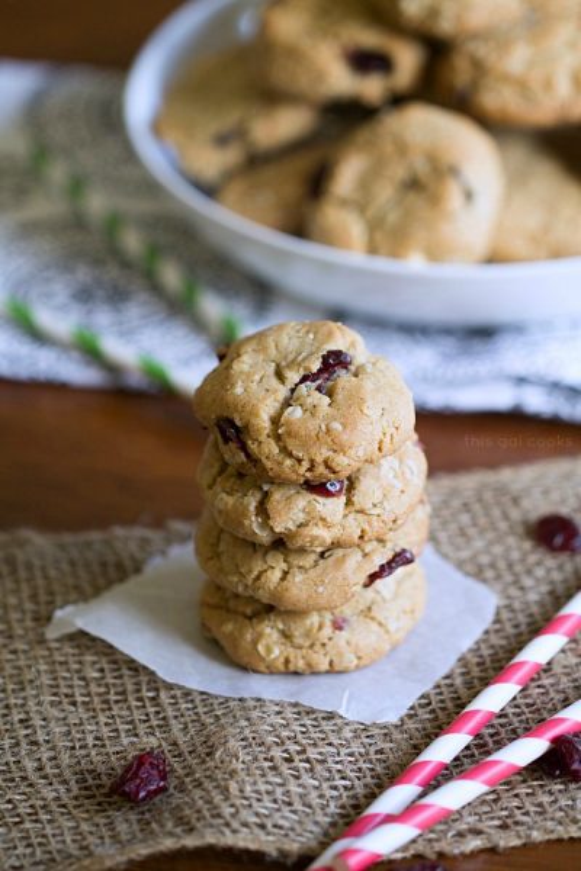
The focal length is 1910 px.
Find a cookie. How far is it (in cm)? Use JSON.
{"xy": [304, 566], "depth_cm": 46.4}
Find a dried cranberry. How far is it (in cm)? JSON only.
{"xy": [143, 777], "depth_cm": 44.8}
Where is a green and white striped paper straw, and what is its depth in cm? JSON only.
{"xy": [138, 248], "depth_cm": 66.3}
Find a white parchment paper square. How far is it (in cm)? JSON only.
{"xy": [204, 667], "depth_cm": 48.5}
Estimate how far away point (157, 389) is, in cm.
60.7
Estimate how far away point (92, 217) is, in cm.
68.8
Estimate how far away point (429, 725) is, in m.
0.468
